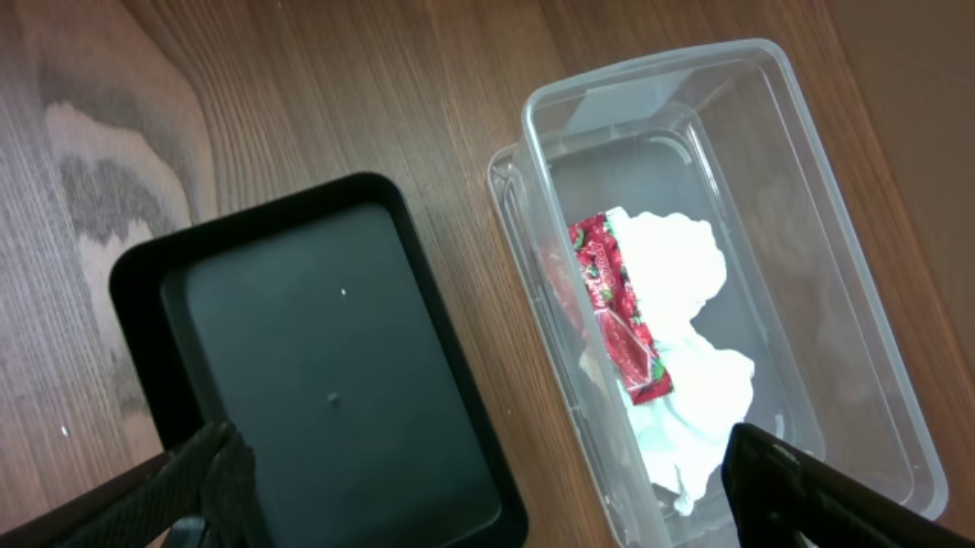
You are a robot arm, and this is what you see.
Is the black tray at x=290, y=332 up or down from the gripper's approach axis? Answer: Down
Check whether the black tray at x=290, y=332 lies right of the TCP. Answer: No
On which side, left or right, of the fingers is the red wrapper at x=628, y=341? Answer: Right
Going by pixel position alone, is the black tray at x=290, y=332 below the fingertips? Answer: No
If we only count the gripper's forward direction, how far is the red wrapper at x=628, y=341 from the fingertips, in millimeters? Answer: 219 mm
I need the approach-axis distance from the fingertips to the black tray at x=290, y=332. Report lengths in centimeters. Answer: 22.3 cm
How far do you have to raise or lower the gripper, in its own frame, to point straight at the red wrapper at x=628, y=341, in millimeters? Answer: Down 121 mm
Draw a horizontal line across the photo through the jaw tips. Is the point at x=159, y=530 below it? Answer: Yes
